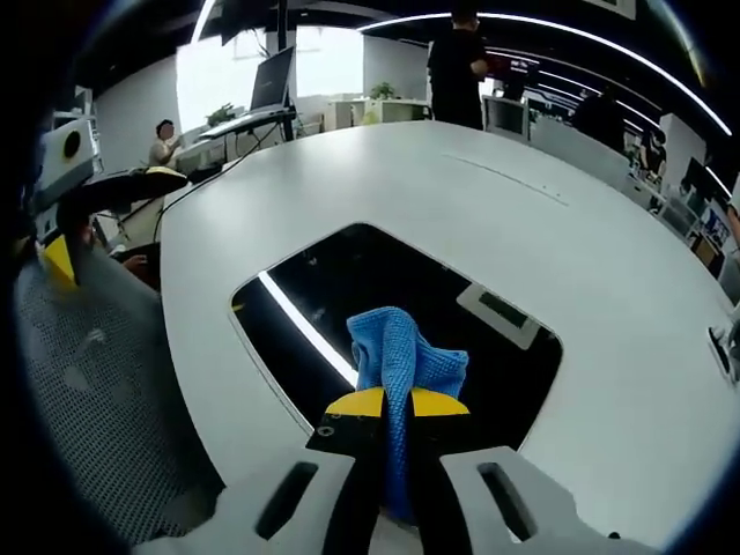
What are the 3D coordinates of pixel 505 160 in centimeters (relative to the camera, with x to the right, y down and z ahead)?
(31.6, -31.3, 52.1)

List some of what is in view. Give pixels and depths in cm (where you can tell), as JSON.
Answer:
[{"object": "blue cleaning cloth", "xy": [402, 354], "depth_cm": 11.3}, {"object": "mesh chair", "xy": [93, 383]}, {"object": "mirror", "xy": [347, 288]}]

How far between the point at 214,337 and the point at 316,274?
100 millimetres

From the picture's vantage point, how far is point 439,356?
4.66 inches

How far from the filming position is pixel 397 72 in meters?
3.955

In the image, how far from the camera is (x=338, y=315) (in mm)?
166

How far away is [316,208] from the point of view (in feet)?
0.940

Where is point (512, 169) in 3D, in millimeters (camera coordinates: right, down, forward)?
(293, -254, 460)

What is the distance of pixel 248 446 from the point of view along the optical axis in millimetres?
99

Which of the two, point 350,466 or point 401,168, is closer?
point 350,466

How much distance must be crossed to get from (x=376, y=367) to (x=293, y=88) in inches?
196.91

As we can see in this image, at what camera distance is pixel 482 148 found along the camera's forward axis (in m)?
0.593

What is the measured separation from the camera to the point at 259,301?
0.174m

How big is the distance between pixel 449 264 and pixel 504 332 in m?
0.082

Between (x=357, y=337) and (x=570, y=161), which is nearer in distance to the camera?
(x=357, y=337)

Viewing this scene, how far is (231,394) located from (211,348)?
0.149 feet

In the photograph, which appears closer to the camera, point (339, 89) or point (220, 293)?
point (220, 293)

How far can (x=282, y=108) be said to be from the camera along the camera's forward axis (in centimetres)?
58.6
